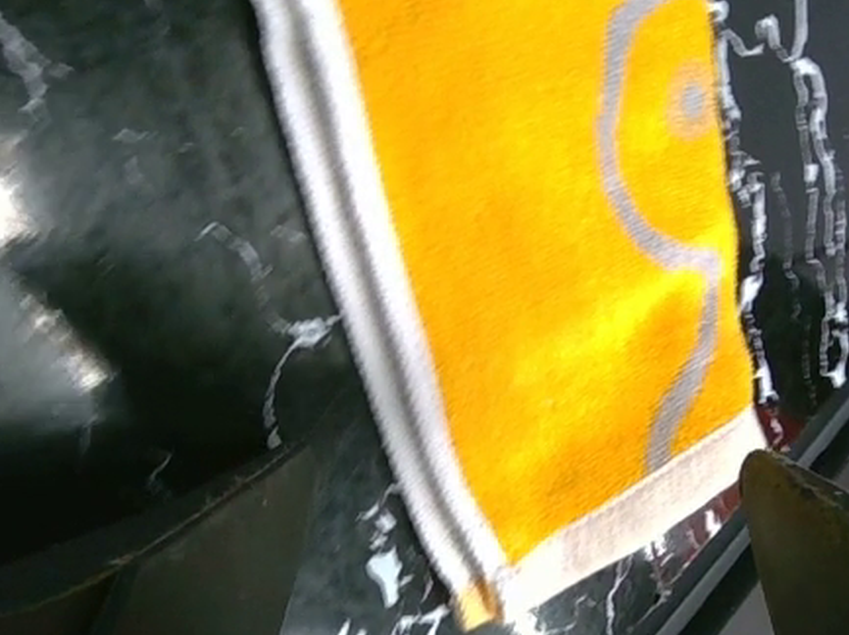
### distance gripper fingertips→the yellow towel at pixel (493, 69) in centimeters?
8.2cm

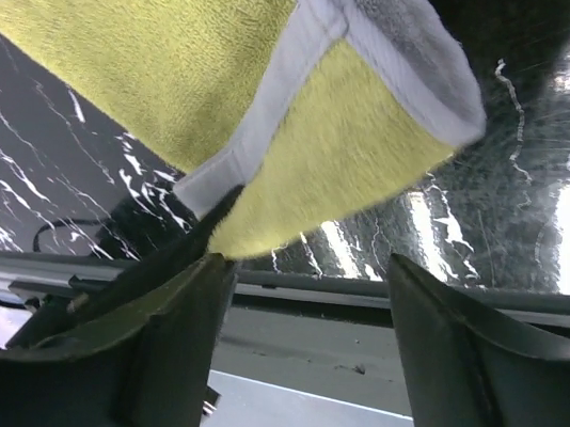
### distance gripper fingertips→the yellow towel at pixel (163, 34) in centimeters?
10.2cm

